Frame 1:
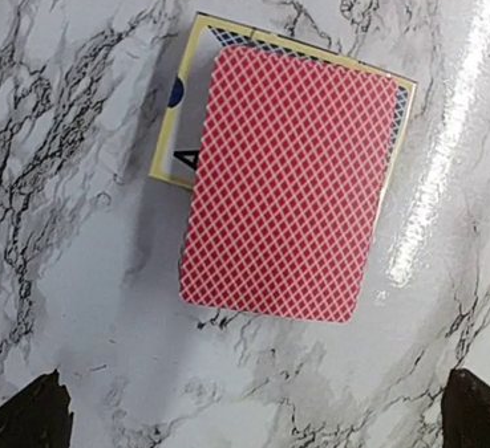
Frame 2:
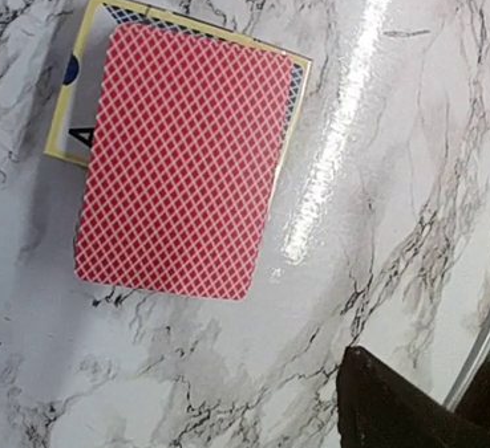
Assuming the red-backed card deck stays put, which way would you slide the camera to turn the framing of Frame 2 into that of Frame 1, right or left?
left
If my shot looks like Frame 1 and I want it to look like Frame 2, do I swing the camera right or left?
right
